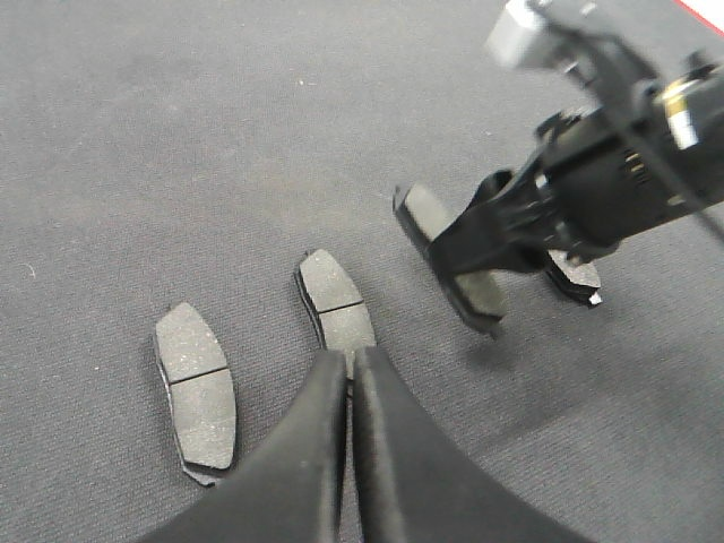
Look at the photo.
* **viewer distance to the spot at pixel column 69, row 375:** 31.3 centimetres
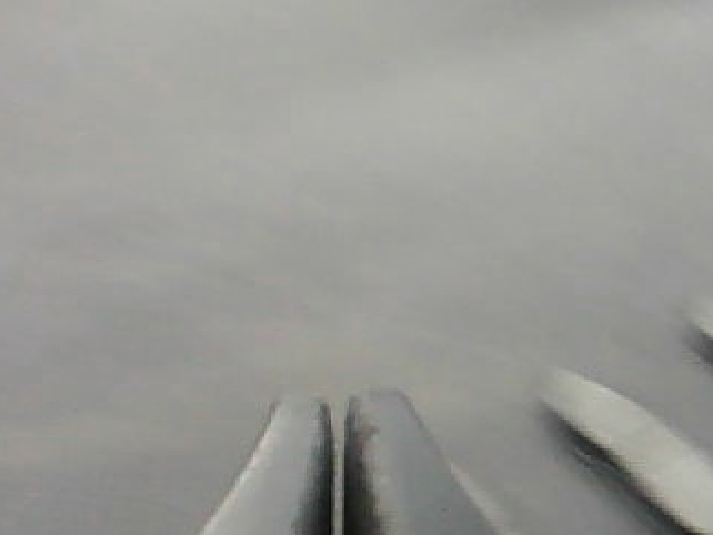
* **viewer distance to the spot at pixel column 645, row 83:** 77.6 centimetres
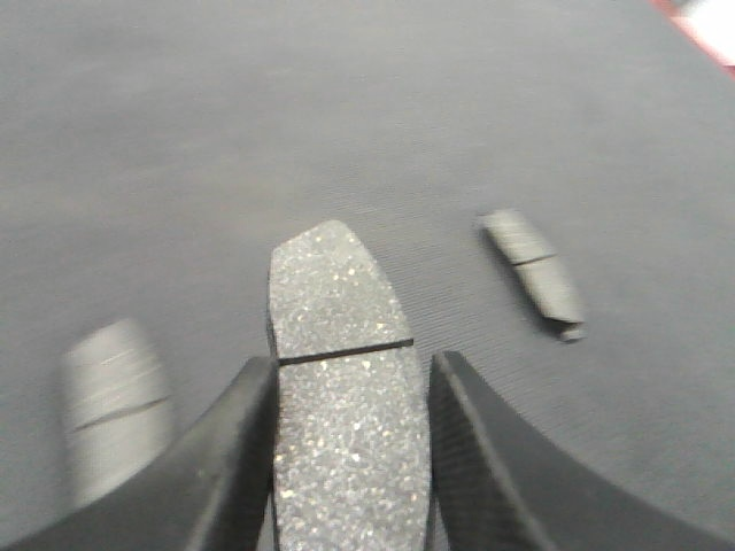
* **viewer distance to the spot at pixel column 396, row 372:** 12.5 centimetres
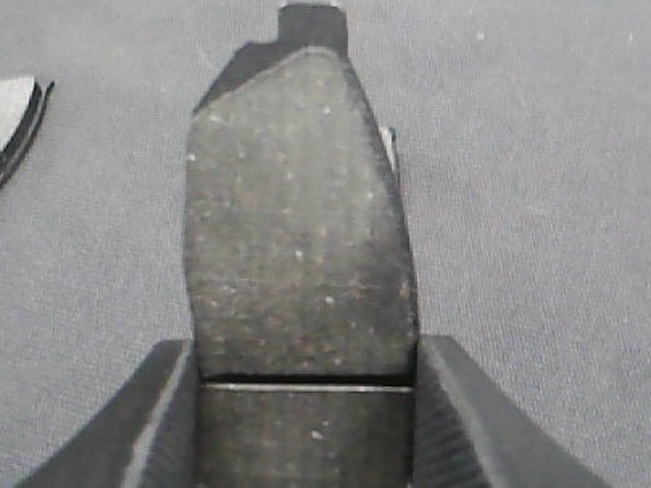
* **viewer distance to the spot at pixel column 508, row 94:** 38.5 centimetres
